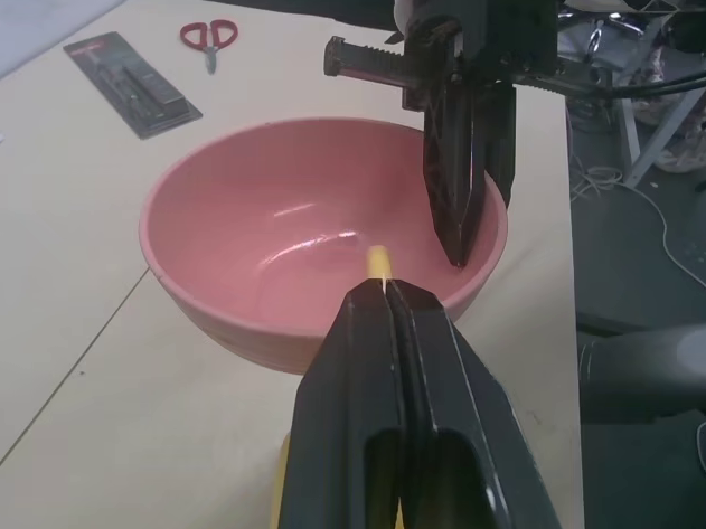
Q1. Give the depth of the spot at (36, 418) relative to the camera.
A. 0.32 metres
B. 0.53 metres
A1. A

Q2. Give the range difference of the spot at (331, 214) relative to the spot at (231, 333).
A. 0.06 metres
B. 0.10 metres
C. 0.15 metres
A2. B

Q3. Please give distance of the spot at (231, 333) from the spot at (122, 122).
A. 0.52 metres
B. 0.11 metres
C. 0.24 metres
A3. A

